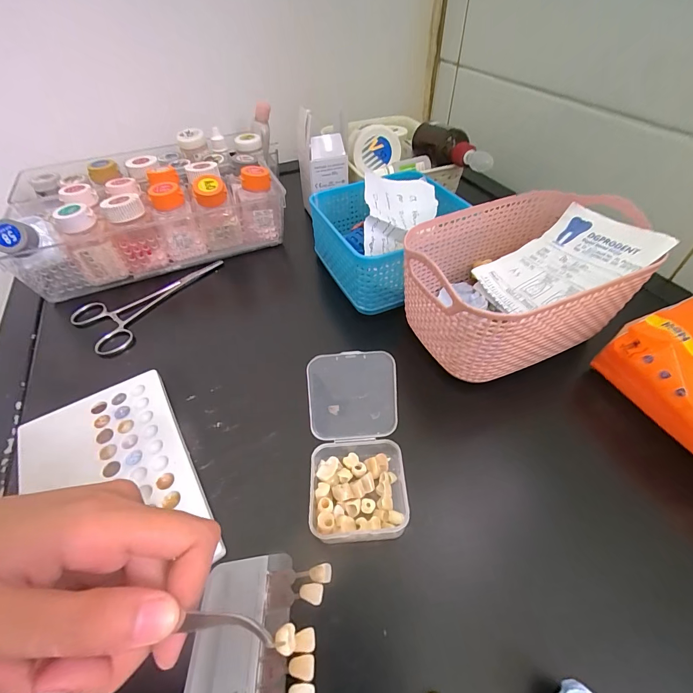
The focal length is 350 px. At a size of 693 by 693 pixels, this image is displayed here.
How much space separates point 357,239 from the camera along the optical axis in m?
0.363

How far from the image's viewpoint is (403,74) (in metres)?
0.614

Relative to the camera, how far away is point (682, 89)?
0.473 m

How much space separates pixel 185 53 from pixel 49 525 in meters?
0.627

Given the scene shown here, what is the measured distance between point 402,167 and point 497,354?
262 mm

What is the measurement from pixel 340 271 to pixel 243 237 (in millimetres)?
130

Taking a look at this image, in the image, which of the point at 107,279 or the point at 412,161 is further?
the point at 412,161

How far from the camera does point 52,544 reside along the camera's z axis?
0.123 metres

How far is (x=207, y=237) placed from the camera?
1.214ft

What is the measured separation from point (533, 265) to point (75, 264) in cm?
40.7

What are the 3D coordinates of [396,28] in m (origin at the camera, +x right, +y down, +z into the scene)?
(0.069, -0.440, 0.488)

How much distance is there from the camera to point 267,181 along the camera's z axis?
36.7cm

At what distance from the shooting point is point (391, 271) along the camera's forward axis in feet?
0.970

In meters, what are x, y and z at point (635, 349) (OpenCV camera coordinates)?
(0.194, 0.002, 0.238)

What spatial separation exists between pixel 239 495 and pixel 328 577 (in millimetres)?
82

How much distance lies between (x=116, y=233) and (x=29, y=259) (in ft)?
0.247

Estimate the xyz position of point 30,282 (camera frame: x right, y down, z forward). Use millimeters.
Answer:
(-293, -60, 327)

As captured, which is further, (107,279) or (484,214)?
(107,279)

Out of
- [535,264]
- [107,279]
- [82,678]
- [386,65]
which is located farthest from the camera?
[386,65]

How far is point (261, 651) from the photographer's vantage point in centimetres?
15.8

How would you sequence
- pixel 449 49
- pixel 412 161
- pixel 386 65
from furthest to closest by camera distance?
pixel 386 65 → pixel 449 49 → pixel 412 161

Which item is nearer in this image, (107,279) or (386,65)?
(107,279)

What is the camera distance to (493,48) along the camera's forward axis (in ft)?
1.778
